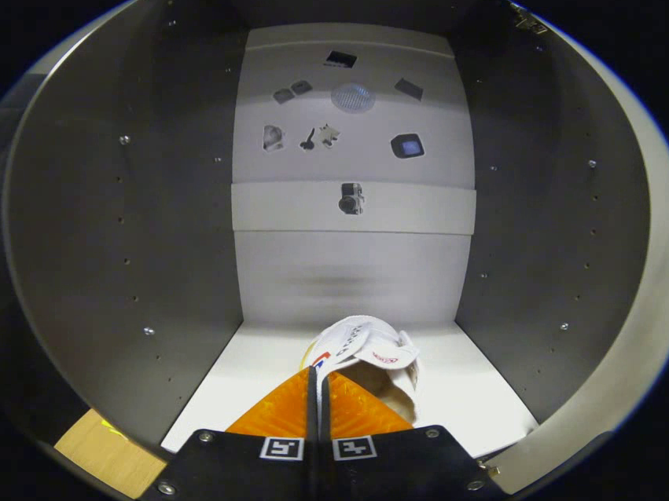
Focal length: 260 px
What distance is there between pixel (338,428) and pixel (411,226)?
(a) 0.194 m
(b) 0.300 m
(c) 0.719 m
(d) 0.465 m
b
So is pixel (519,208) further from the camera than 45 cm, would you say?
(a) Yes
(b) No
b
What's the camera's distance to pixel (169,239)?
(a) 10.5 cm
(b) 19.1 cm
b
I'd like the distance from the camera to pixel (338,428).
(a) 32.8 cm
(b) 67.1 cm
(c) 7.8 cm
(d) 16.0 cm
c
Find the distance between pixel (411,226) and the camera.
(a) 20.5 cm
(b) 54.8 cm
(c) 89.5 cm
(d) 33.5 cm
d
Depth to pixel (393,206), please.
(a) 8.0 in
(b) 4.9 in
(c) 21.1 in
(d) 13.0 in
d
